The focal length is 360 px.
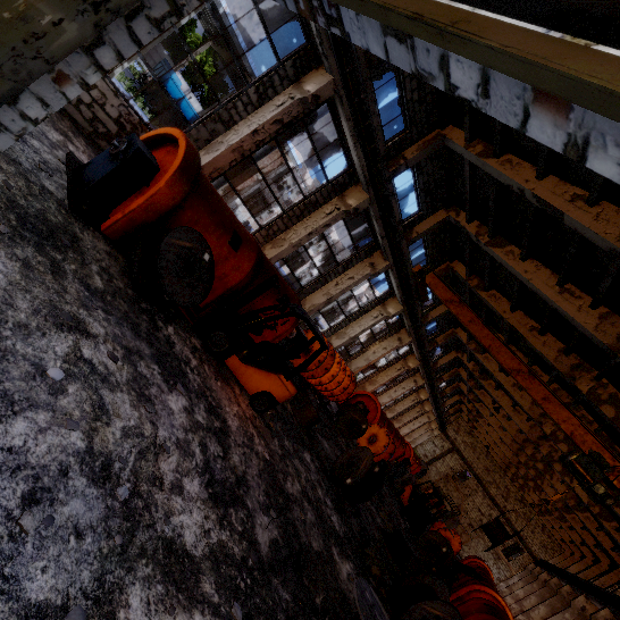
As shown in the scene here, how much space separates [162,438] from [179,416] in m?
0.75

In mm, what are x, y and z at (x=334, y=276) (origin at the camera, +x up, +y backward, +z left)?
(1644, -18040, -1176)

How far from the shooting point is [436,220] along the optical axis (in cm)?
1770

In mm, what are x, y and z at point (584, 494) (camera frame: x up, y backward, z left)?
(-12389, -25011, -18330)

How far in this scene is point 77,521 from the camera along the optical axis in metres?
3.24

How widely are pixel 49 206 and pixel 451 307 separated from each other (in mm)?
17629

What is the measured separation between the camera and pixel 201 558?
4.48 metres

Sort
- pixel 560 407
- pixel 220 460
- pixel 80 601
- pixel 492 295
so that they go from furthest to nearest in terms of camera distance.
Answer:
pixel 492 295
pixel 560 407
pixel 220 460
pixel 80 601

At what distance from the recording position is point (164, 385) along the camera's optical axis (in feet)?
18.8

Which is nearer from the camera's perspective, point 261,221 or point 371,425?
point 371,425

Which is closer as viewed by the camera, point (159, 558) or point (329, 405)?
point (159, 558)

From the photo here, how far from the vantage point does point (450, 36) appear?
4.81 ft

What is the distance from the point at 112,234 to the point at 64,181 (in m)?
1.39

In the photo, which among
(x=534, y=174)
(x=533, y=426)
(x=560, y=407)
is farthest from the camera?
(x=533, y=426)

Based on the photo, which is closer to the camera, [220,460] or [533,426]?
[220,460]

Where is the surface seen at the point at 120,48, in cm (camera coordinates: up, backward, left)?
(271, -372, 197)

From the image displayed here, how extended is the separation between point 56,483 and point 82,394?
3.43 ft

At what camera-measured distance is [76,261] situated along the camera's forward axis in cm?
564

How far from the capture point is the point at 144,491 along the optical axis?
4.24 m

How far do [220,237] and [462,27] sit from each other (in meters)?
7.43

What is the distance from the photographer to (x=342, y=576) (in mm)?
7806

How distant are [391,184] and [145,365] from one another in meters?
11.6

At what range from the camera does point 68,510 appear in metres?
3.20
